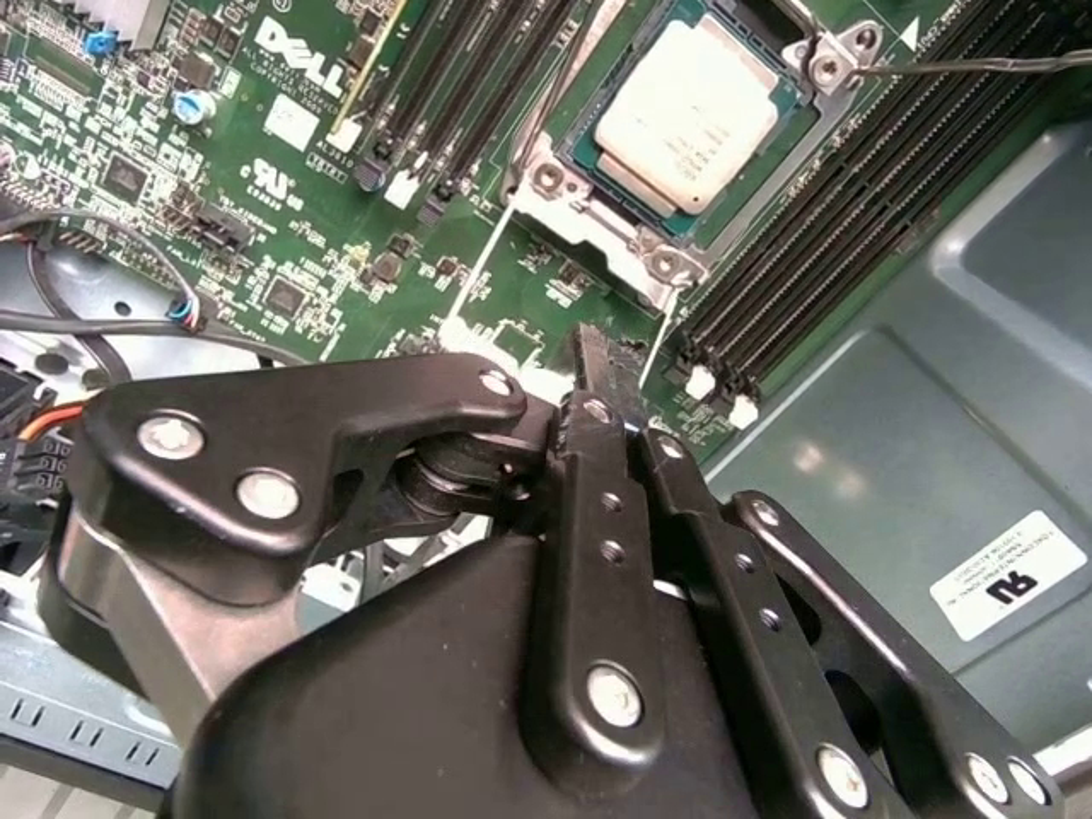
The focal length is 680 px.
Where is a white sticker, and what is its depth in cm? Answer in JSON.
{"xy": [1033, 555], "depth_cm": 14.3}
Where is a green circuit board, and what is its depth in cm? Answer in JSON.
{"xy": [77, 111], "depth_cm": 19.9}
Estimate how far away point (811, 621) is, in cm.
10.6
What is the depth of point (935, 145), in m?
0.203
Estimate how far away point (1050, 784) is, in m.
0.085
